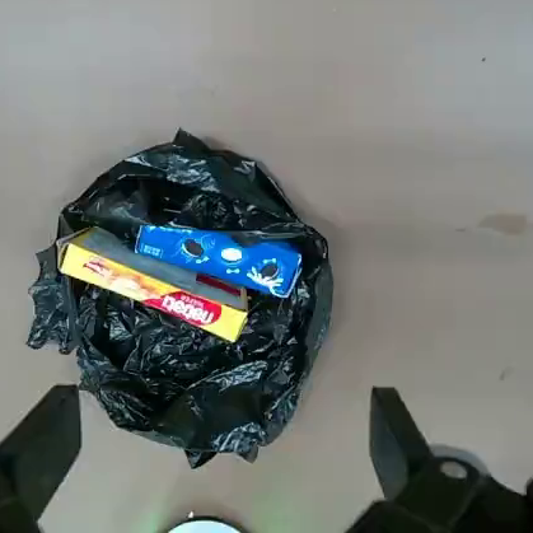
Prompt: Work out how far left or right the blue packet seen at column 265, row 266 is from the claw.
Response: Right: 1.4 centimeters

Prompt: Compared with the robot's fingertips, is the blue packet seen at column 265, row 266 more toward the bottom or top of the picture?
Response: Top

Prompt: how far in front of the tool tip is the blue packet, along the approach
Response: About 38.1 centimeters

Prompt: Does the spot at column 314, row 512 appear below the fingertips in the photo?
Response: Yes

